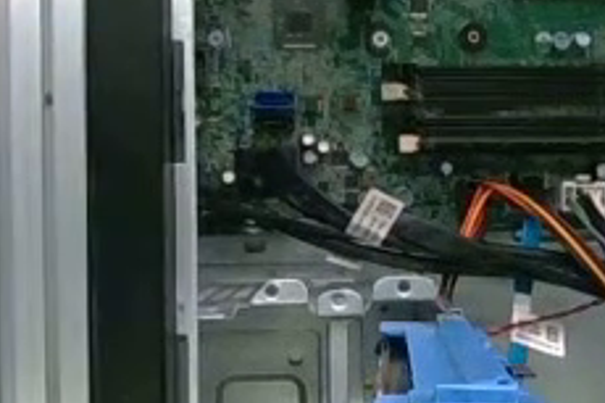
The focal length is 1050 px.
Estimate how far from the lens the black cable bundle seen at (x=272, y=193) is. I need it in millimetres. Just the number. 384
